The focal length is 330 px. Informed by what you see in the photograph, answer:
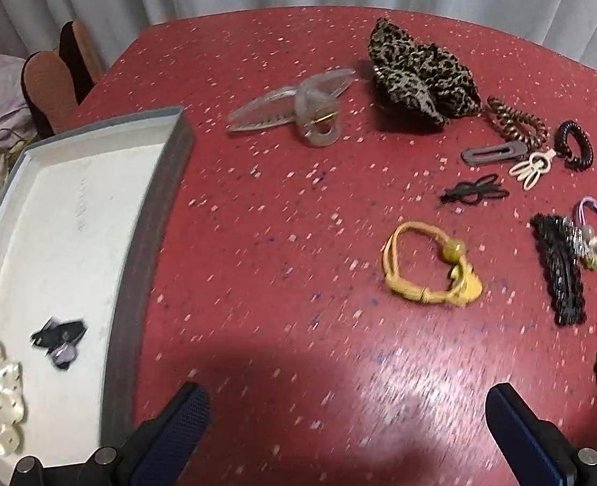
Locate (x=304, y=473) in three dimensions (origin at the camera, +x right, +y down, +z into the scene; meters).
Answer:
(-0.001, 0.116, 0.140)

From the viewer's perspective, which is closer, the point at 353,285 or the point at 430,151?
the point at 353,285

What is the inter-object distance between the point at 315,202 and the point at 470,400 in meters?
0.15

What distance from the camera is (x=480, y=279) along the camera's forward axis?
0.17 meters

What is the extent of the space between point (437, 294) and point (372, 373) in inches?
2.19

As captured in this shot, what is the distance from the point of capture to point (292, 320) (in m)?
0.18

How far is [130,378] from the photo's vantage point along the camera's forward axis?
0.17 m

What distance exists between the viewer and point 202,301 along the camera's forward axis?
189 mm

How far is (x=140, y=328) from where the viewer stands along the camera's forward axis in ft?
0.59

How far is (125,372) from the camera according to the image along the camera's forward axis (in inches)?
6.30

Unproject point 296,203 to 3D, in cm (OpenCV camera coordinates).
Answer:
(-0.2, -2.5, 21.2)

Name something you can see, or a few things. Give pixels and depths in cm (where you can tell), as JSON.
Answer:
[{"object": "grey tray", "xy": [150, 223], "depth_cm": 19.5}, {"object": "red speckled table", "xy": [290, 298], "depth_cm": 18.4}, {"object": "leopard scrunchie", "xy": [418, 72], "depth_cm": 21.8}, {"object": "small black clip", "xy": [59, 338]}, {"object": "yellow hair tie", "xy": [429, 265]}]

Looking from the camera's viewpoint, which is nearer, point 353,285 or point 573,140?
point 353,285

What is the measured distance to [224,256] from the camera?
20.1cm

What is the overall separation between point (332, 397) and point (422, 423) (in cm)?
5.0

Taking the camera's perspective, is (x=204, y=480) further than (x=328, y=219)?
No

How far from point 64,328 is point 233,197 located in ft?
0.48

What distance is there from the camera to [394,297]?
0.579 ft
